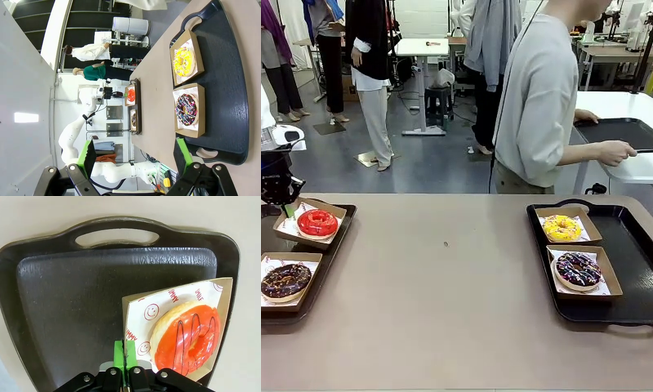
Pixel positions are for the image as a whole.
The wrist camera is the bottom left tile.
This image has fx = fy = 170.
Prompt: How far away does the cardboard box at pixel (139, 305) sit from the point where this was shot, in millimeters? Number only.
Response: 142

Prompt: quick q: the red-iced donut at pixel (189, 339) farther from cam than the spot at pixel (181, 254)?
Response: No

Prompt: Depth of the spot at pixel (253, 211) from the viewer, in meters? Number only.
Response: 0.195

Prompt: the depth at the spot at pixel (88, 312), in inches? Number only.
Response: 8.3

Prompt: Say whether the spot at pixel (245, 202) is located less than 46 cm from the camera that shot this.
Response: Yes

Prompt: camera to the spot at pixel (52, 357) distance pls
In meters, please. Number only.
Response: 0.227

